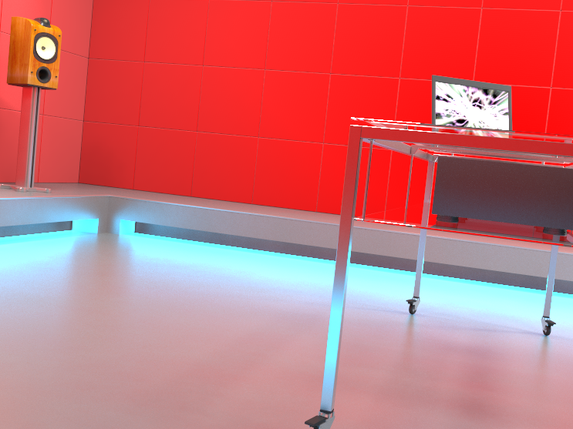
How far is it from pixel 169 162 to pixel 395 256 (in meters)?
2.12

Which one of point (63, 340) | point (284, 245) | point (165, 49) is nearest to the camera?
point (63, 340)

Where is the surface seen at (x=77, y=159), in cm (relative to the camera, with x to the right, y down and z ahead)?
(-167, -44, 551)

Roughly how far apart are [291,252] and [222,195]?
101 cm

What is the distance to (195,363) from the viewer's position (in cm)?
193

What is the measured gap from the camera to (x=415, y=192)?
4.73m

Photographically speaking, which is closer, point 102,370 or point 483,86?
point 102,370

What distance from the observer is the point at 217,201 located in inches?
199

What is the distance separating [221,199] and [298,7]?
1526 millimetres

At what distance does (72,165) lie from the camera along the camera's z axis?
545cm

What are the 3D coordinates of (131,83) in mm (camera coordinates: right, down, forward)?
(-1212, -1026, 5372)

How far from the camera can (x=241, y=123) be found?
510 cm

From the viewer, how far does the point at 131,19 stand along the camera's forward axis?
17.5 feet

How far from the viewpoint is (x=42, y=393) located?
1.59 meters

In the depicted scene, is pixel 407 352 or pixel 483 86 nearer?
pixel 407 352

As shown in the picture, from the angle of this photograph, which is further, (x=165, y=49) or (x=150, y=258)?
(x=165, y=49)

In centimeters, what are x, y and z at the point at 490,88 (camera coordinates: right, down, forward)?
(80, -49, 265)

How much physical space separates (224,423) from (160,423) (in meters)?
0.14

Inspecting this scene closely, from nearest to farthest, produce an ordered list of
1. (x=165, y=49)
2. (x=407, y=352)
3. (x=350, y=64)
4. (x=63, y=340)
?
(x=63, y=340)
(x=407, y=352)
(x=350, y=64)
(x=165, y=49)

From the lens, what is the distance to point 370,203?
483 cm

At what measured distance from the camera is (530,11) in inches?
175

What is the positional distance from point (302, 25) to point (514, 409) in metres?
3.69

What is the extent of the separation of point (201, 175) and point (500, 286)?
239 centimetres
